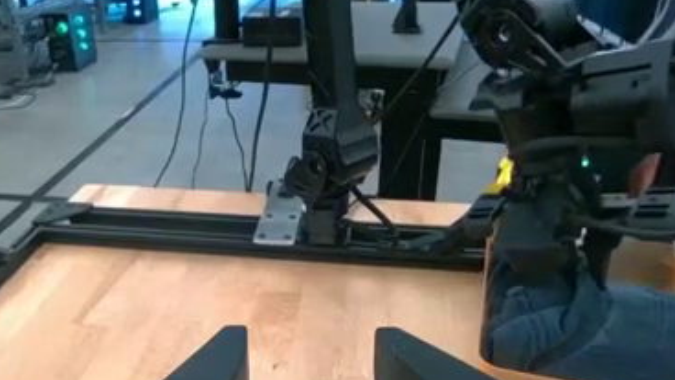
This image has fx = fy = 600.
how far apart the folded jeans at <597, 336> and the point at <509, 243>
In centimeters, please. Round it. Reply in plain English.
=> They're about 10 cm apart.
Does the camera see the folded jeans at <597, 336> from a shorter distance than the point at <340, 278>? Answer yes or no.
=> Yes
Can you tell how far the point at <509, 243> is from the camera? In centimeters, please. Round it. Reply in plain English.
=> I'd say 51 cm.
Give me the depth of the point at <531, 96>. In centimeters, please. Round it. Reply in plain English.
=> 50 cm, roughly.
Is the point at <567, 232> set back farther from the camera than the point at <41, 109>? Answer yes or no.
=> No
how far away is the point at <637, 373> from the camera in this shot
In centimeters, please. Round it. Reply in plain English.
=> The point at <637, 373> sits about 50 cm away.
